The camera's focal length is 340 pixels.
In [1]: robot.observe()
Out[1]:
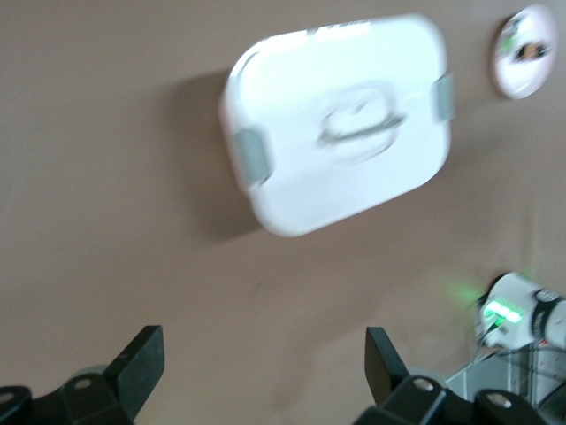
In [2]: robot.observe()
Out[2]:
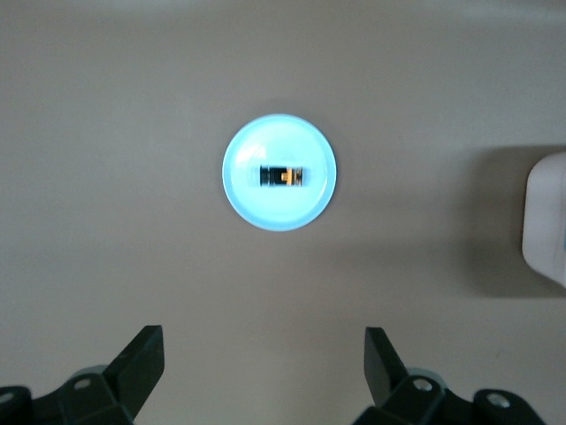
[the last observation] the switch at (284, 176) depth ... 54.1 cm
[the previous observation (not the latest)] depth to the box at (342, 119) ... 44.6 cm
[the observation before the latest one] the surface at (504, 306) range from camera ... 88.5 cm
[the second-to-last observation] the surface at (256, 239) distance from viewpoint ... 59.9 cm
